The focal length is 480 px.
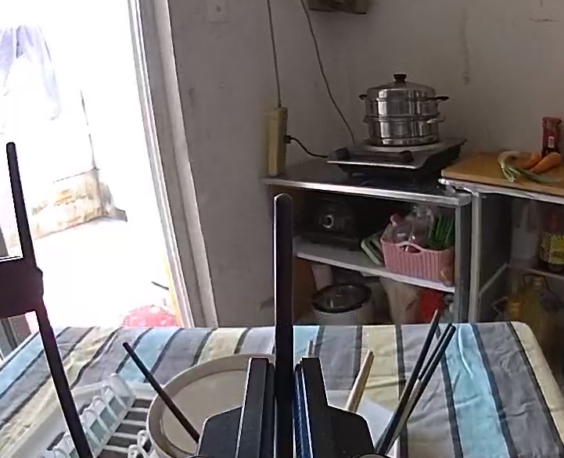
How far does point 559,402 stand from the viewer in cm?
42.7

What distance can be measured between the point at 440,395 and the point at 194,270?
1.25 metres

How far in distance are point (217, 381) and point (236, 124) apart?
1.22 meters

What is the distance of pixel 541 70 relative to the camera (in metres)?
1.35

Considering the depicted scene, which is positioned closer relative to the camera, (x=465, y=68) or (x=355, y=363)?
(x=355, y=363)

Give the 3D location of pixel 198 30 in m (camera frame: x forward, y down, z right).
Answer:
(1.402, -0.620, -0.258)

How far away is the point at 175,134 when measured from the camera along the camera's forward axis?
1.48 meters

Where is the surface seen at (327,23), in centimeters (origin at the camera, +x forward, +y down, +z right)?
(175.8, -80.5, 17.7)

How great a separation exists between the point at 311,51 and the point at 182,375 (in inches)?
59.81

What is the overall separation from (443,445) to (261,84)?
138.7 cm

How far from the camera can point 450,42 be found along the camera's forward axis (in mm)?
1540

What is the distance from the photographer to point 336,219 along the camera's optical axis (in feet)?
5.47

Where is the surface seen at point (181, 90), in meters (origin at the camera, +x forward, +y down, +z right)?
(1.409, -0.425, -0.306)

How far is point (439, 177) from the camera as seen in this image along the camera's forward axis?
1.34 m

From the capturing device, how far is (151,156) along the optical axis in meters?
1.51

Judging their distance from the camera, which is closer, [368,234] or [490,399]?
[490,399]

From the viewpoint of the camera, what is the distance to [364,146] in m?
1.52

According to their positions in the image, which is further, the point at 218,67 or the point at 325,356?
the point at 218,67

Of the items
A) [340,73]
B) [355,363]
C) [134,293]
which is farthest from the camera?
[134,293]

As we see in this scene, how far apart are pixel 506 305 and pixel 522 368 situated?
1.00 m

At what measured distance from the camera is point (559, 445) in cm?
37.1

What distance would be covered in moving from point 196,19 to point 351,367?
1.22m

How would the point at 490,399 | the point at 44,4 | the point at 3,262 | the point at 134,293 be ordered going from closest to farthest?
the point at 3,262 < the point at 490,399 < the point at 134,293 < the point at 44,4
